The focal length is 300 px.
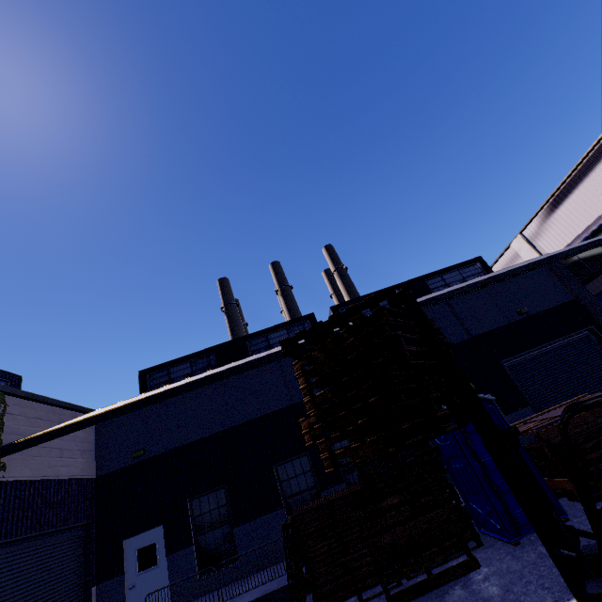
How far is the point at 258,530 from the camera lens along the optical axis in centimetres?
1117

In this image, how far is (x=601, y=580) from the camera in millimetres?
2951

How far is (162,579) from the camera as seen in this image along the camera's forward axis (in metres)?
10.7

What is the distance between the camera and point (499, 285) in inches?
617

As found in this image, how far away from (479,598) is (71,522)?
12.6 metres

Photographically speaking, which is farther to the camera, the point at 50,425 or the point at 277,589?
the point at 50,425

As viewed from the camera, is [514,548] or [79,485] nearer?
[514,548]

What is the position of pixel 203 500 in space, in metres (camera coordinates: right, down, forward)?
(-3.83, 7.87, 11.85)

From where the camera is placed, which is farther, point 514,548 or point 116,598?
point 116,598

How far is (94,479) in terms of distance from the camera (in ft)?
40.1

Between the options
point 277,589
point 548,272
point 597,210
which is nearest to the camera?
point 277,589

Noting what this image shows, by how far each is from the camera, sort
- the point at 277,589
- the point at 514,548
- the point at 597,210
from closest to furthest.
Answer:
1. the point at 514,548
2. the point at 277,589
3. the point at 597,210

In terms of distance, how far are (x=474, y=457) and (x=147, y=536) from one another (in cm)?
1194

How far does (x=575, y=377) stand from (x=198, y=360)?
18.9 metres

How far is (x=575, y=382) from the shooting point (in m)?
13.4

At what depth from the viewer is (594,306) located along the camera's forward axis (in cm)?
1462

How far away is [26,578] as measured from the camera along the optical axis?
866cm

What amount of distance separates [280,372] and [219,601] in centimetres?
768

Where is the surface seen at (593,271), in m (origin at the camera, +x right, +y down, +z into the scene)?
(14.46, -1.47, 14.91)

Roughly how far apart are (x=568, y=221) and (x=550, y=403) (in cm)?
909

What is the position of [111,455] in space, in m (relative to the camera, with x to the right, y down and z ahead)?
(-7.98, 6.52, 12.68)

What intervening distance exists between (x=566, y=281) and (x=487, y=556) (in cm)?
1470

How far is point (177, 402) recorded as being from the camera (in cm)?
1362
